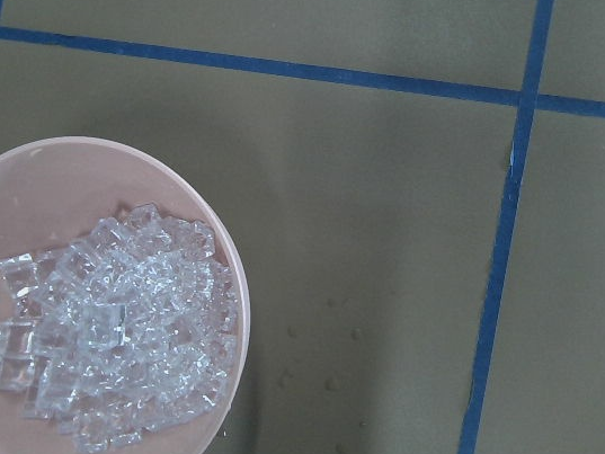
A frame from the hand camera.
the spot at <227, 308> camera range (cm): 33
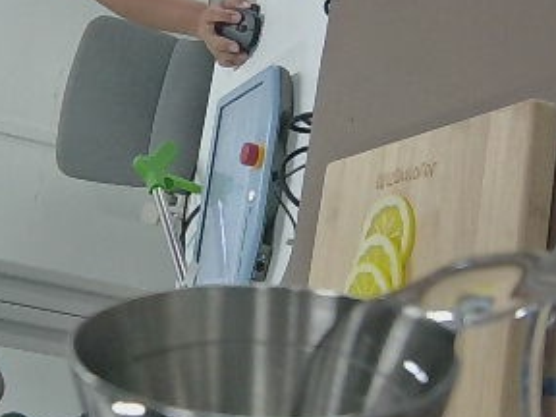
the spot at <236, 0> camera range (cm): 134
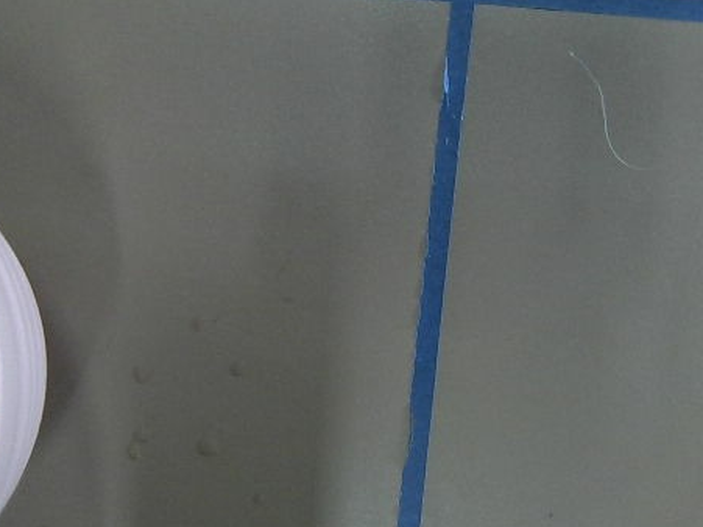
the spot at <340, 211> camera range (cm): 31
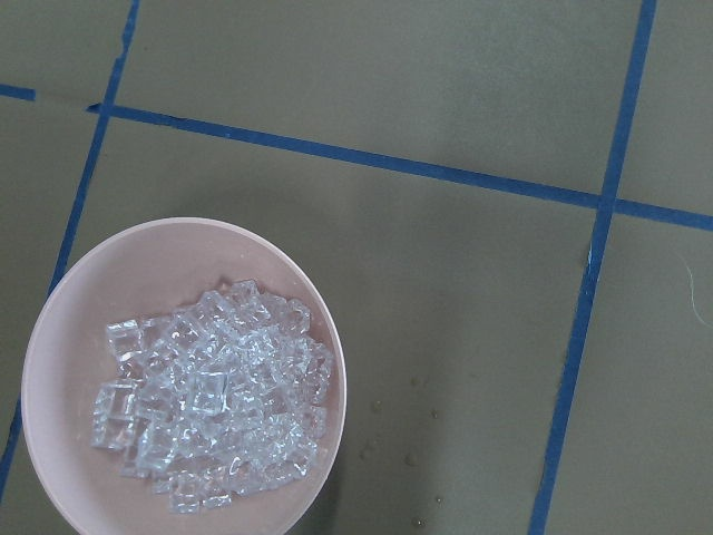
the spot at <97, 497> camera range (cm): 33
